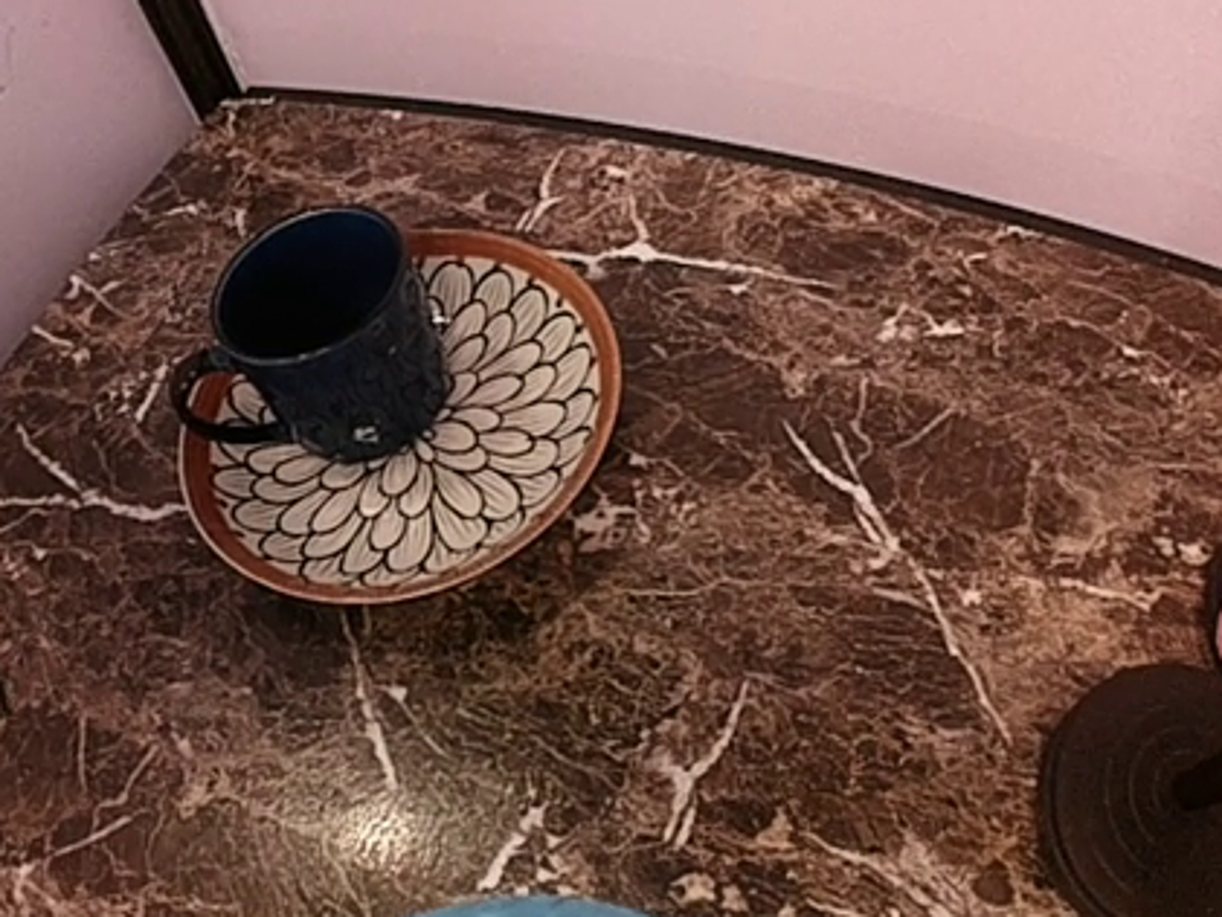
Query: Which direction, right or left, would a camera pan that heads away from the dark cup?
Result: Right.
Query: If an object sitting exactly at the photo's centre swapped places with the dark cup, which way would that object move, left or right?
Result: Left.
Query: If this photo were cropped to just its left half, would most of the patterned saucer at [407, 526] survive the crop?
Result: Yes.
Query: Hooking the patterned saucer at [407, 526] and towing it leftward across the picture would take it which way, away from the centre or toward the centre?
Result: Away from the centre.
